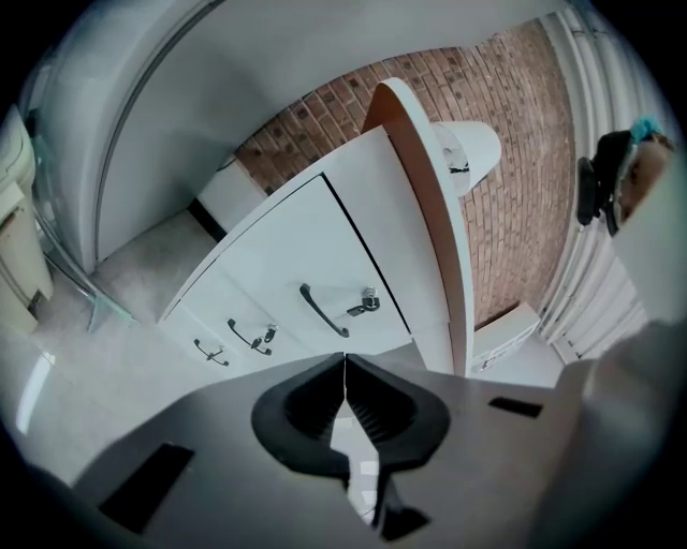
The estimated distance from the drawer fronts at column 291, row 269 to the shiny metal key at column 367, row 303 is 10.6 centimetres.
Between the spot at column 354, row 123 and the drawer fronts at column 291, row 269, the one that lies farther from the camera is the spot at column 354, row 123.
From the camera's viewpoint, the farther of the spot at column 305, row 275 and the spot at column 276, row 156 is the spot at column 276, row 156.
Depth-wise, the spot at column 316, row 272 exceeds the spot at column 289, row 187 by 4.7 centimetres.
Relative to the camera, the shiny metal key at column 367, row 303 sits at a depth of 20.1 centimetres.
The depth of the spot at column 306, row 331 minus the depth of the spot at column 433, row 186 comes out to 14.1 centimetres.
